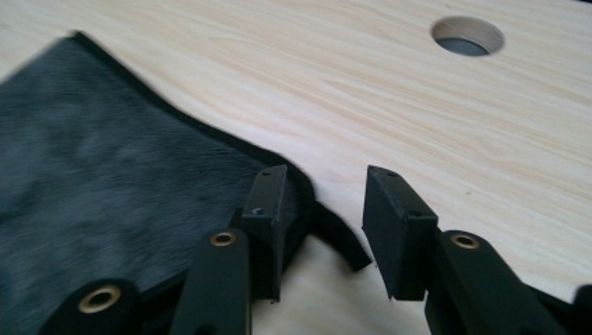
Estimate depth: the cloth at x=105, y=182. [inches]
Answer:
5.9in
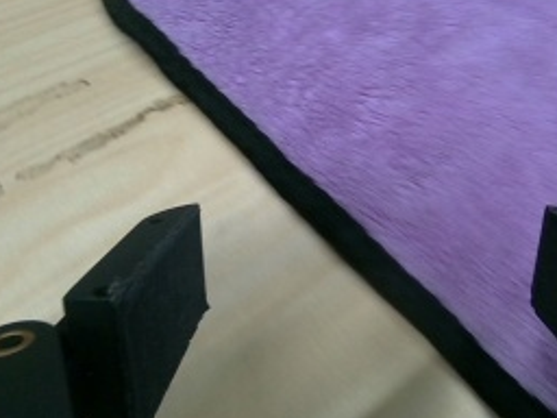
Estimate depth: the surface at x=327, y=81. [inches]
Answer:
6.4in
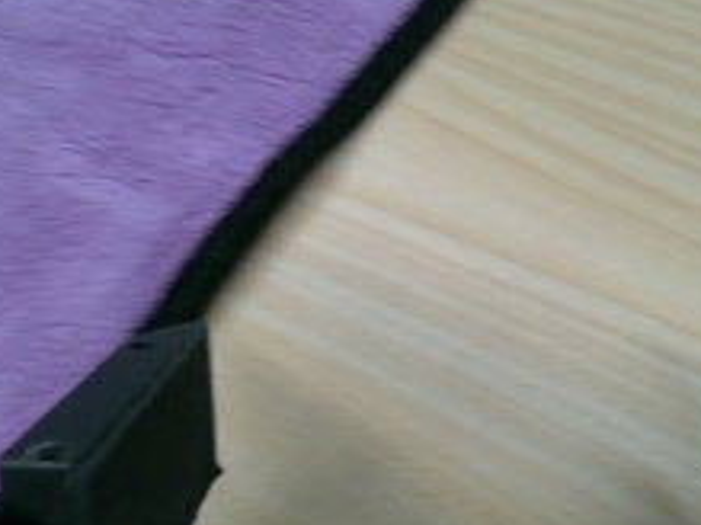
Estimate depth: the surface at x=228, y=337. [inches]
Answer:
5.3in
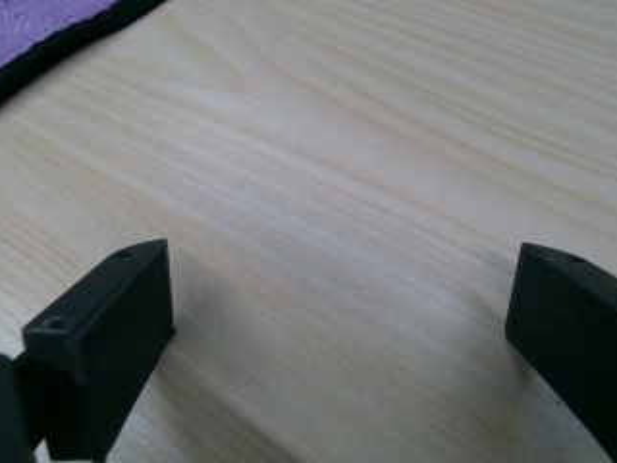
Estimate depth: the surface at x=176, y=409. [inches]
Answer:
3.7in
